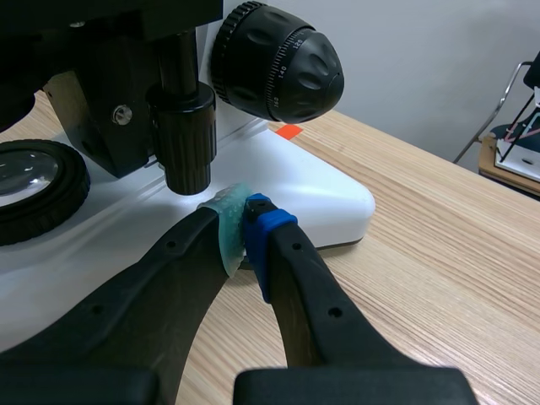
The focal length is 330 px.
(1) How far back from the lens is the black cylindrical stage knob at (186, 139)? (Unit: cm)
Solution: The camera is 13.4 centimetres from the black cylindrical stage knob at (186, 139).
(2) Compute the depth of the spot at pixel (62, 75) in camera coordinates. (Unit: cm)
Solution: 13.9 centimetres or so.
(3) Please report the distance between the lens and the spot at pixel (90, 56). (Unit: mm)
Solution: Close to 128 millimetres.
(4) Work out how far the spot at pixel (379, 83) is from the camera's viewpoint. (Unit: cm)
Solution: I'd say 113.0 centimetres.
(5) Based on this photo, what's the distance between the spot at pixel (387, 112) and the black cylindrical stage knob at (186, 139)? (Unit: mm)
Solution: That's roughly 1173 millimetres.
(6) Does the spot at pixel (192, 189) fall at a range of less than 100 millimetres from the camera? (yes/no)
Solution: No.
